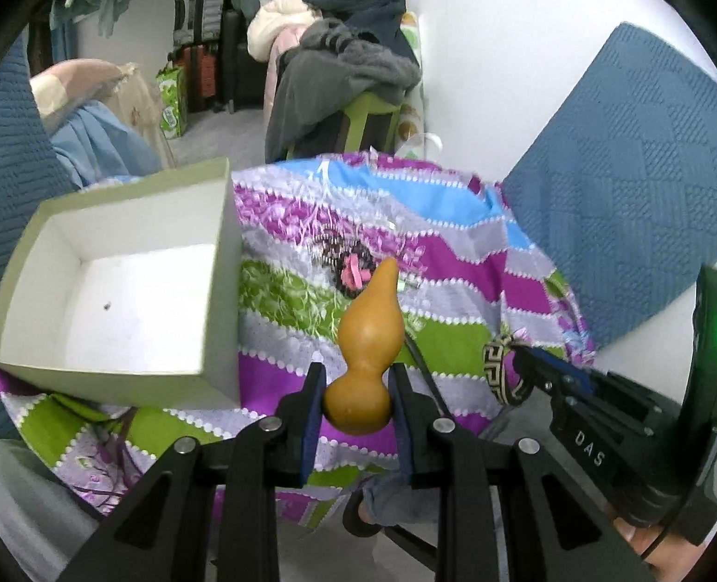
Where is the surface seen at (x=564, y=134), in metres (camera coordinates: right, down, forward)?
(0.331, -0.256, 0.318)

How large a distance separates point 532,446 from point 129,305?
0.330 metres

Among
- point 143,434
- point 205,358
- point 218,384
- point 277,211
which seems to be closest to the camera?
point 205,358

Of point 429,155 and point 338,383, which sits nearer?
point 338,383

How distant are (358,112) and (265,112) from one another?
0.650 m

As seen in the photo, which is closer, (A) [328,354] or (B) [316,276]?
(A) [328,354]

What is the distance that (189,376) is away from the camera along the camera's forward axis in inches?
4.54

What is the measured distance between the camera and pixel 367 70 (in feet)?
1.674

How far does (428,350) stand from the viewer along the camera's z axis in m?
0.274

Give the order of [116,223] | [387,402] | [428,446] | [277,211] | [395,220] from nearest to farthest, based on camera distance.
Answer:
[428,446] → [387,402] → [116,223] → [277,211] → [395,220]

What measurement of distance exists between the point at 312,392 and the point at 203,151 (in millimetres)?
1308

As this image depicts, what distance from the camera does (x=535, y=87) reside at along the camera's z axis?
37.5cm

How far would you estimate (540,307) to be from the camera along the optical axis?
33.8 cm

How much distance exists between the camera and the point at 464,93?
592 millimetres

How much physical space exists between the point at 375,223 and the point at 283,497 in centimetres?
35.8

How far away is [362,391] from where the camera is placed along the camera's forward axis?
9.9cm

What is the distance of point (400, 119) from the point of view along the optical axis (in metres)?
0.763

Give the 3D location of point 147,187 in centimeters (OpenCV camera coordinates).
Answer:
(-18.3, -9.2, 18.6)

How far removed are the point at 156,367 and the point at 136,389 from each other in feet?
0.280

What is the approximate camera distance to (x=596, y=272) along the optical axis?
0.304 meters

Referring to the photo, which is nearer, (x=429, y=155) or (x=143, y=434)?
(x=143, y=434)

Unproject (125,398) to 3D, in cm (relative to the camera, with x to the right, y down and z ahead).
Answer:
(-17.1, 7.8, 14.6)

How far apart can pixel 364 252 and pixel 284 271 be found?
3.70 inches
